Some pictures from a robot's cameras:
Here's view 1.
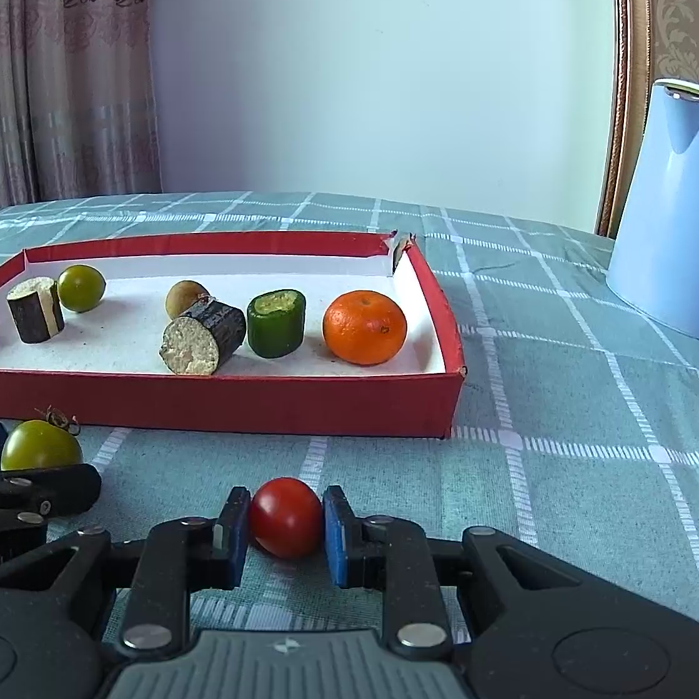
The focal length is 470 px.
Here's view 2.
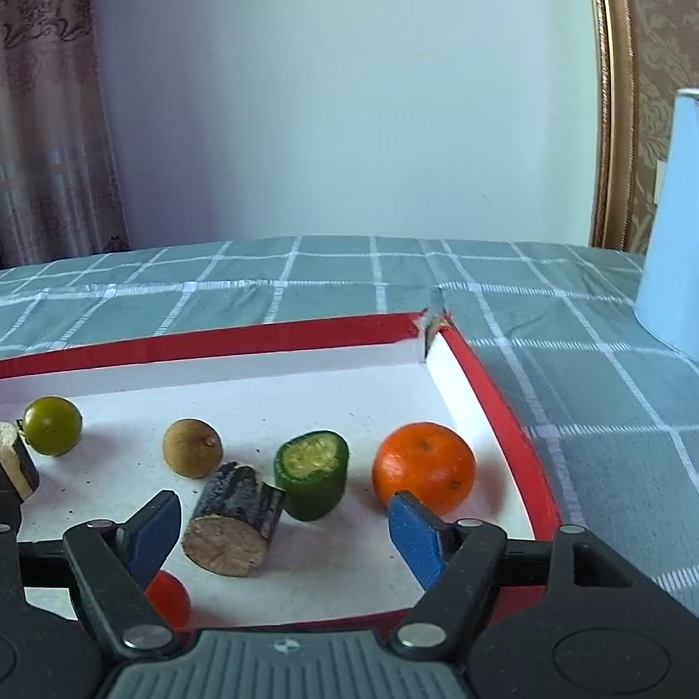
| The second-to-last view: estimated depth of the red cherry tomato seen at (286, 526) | 13.0 centimetres |
